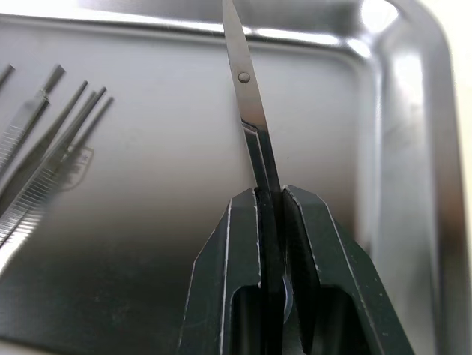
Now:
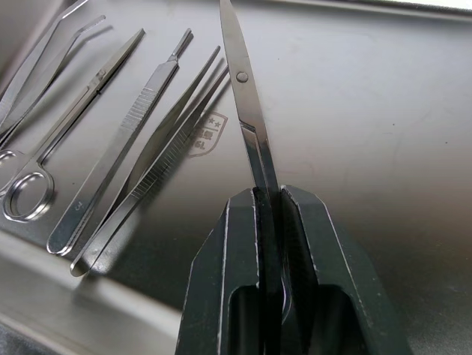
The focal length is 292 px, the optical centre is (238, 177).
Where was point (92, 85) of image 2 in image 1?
out of view
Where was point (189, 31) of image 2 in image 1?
[57, 67]
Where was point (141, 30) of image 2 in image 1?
[9, 66]
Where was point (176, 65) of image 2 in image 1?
[44, 101]
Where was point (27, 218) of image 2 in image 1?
out of view
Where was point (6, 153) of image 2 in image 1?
out of view
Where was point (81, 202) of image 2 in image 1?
out of view
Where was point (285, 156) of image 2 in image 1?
[144, 185]
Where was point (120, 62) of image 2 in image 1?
out of view
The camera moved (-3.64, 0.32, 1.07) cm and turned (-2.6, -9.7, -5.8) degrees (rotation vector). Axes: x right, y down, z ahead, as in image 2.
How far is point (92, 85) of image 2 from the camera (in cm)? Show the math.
In image 1: out of view, so can't triangulate
Estimated depth ≈ 14.8 cm
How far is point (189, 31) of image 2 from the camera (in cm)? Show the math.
In image 1: (57, 67)
Lens distortion: small
Without the rotation = (57, 67) rotated by (2.6, 9.7, 5.8) degrees = (128, 47)
Shift in x = 128 − 189 = -61 px
Pixels from centre = 128 − 238 = -110 px
Depth = (focal length × move right − pixels from centre × move ahead) / shift = (292 × (-3.64) − (-110) × 1.07) / (-61) = (-1062.88 − (-117.7)) / (-61) = -945.18 / (-61) = 15.5 cm
